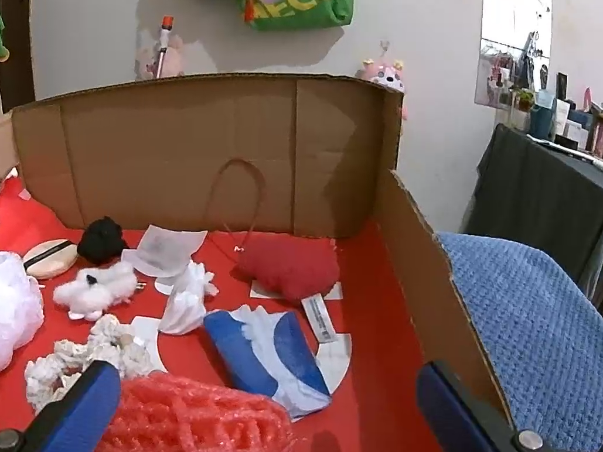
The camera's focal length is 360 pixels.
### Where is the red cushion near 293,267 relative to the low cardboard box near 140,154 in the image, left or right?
right

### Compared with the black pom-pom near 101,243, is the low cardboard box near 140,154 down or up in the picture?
up

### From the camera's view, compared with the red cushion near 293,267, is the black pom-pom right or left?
left

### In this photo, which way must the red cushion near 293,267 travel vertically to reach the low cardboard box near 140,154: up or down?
up

